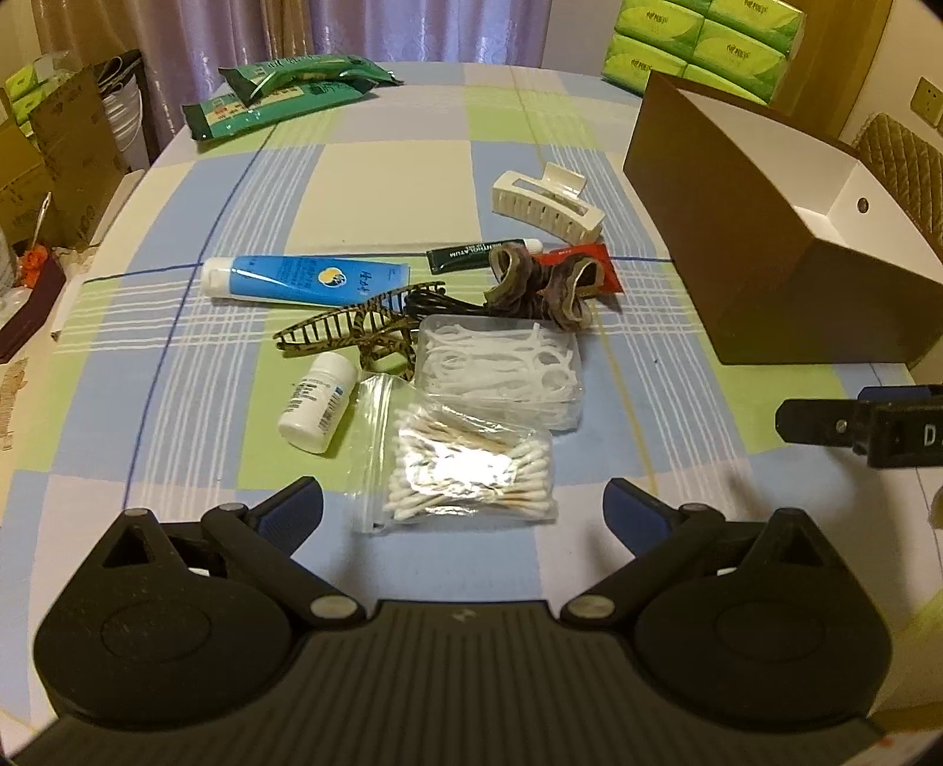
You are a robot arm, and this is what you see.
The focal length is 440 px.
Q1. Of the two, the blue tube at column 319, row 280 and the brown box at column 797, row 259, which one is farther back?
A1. the blue tube

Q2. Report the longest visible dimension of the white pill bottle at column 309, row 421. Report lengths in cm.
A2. 5.2 cm

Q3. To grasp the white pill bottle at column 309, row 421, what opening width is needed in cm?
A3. 2.7 cm

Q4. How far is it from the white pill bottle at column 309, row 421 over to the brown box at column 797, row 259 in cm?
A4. 27.1 cm

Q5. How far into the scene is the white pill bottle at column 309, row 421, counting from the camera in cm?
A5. 19.7 cm

